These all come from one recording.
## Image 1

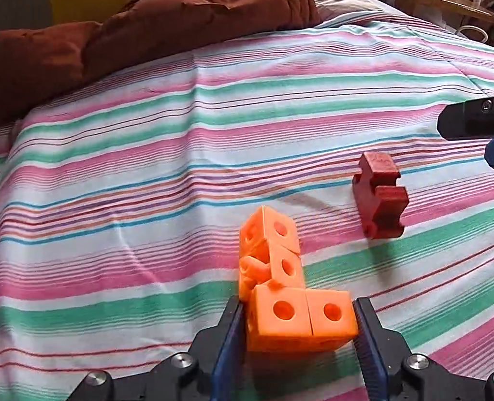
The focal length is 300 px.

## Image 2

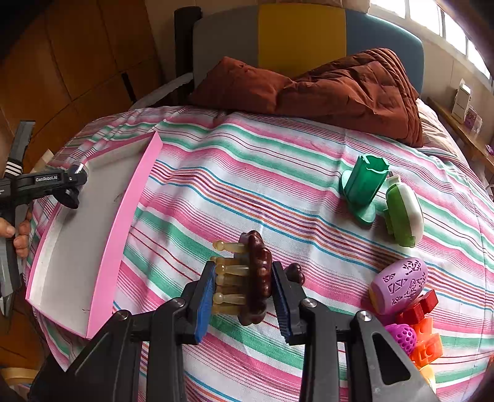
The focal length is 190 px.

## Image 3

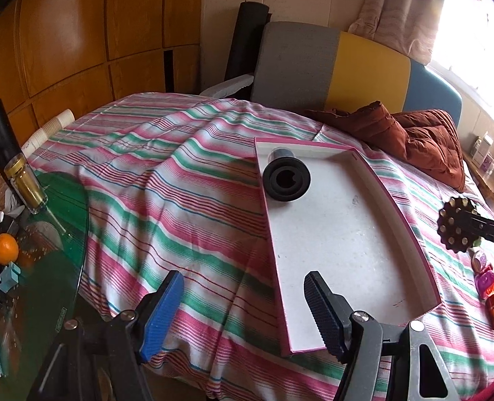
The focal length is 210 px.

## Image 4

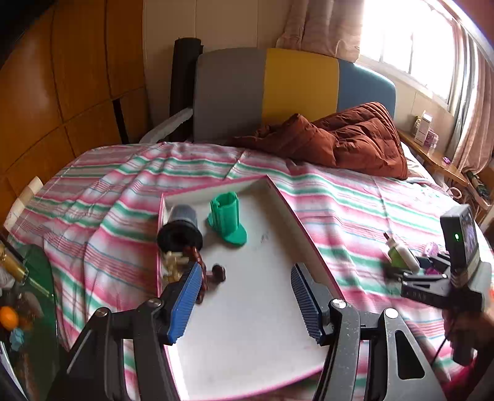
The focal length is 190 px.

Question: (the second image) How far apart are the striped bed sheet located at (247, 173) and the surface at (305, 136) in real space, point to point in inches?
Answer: 4.8 inches

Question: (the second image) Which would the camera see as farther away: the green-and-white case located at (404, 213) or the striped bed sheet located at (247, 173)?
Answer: The striped bed sheet

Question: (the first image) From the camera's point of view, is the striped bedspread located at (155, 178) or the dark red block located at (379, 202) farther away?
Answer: The striped bedspread

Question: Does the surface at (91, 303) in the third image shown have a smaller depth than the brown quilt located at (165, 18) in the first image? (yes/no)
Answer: Yes

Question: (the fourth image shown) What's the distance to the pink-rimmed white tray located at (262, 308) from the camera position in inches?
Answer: 7.7 inches

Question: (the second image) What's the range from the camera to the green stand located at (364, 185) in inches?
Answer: 6.3 inches

